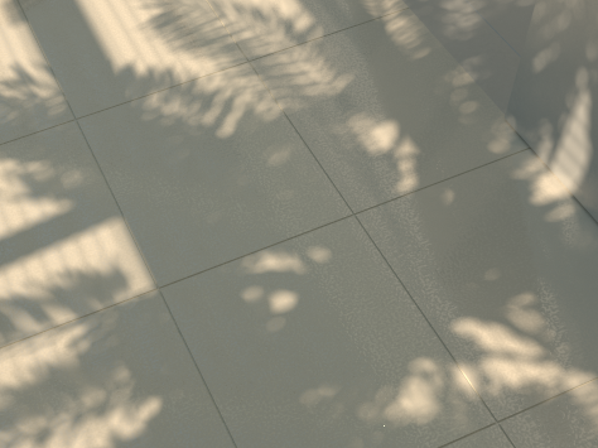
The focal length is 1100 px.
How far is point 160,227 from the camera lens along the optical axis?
4.44 metres

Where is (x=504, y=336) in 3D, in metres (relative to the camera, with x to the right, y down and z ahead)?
(0.73, 0.40, 3.86)

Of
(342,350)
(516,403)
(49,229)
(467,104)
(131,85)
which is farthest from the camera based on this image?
(131,85)

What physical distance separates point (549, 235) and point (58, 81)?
2380 millimetres

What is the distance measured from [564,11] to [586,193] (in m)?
0.68

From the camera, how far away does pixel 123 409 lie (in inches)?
150

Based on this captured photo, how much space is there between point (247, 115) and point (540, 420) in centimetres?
199

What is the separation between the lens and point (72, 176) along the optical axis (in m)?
4.72

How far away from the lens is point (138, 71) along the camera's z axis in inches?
204

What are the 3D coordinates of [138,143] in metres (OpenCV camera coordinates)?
(-0.68, -0.34, 4.83)

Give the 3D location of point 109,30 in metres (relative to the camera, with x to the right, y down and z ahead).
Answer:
(-0.90, -0.90, 5.43)

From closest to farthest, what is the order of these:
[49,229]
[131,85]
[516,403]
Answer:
[516,403] < [49,229] < [131,85]

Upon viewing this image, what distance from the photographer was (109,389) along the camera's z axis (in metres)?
3.88

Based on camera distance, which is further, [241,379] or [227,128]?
[227,128]

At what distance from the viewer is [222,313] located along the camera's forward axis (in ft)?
13.4

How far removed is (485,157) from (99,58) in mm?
1905

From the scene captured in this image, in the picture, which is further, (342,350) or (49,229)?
(49,229)

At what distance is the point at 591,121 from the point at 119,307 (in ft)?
6.24

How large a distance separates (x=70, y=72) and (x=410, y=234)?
1904 mm

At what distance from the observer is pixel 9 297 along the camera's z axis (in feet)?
14.0

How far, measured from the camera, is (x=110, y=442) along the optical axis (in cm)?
372

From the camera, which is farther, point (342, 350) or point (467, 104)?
point (467, 104)

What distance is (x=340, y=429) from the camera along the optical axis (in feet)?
12.0
